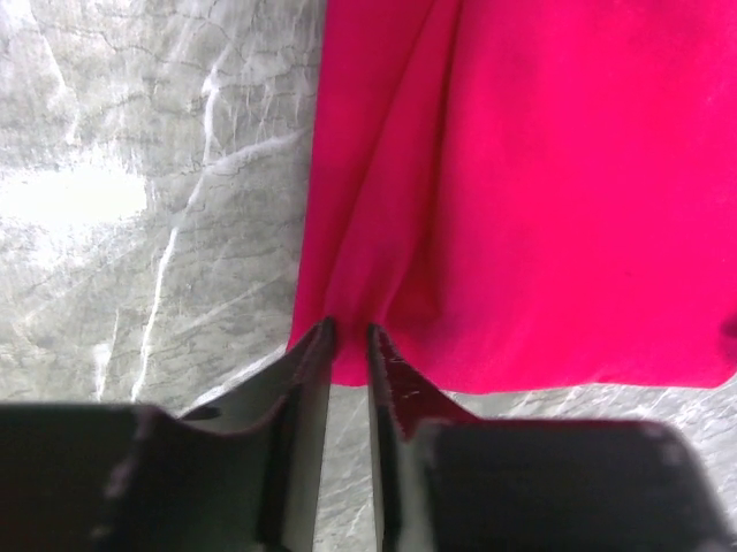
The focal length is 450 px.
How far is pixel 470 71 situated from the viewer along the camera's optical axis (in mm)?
126

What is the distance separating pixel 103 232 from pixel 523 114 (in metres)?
0.131

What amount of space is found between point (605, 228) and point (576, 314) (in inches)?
1.41

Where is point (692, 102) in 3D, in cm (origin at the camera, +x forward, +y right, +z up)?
(15.0, 11.0, 5.9)

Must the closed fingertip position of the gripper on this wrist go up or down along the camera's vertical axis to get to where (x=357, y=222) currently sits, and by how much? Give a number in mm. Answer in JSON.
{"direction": "up", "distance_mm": 35}

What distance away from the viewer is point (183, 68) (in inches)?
4.69

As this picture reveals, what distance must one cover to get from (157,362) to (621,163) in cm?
17.9

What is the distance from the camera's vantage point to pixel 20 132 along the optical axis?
4.56 inches

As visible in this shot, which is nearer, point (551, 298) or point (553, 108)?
point (553, 108)

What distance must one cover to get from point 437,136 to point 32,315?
13.7 centimetres

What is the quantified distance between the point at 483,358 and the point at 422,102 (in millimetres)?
92

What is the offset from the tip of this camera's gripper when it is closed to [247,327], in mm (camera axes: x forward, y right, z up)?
(16, -38, 0)

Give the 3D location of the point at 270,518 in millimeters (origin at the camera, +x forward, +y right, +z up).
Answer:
(68, -15, -36)

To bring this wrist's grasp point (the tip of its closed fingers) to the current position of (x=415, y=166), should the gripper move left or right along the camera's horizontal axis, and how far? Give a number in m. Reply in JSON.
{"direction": "right", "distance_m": 0.020}

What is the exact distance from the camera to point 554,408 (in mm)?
246

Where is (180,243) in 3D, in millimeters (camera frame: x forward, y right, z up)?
(142, -59, 11)

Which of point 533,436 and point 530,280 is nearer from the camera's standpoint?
point 533,436

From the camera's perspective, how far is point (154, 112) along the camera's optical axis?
12.2 cm

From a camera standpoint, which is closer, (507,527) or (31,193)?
(507,527)

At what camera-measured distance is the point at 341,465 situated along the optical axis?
0.220m

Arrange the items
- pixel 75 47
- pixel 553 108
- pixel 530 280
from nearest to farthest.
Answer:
pixel 75 47 → pixel 553 108 → pixel 530 280

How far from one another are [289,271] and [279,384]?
0.072 meters

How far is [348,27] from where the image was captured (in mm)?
122

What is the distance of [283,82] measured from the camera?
12.8 centimetres

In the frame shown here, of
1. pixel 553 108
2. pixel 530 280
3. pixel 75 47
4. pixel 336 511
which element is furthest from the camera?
pixel 336 511

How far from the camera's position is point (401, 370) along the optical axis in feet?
0.330

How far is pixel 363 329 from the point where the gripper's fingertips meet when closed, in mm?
6
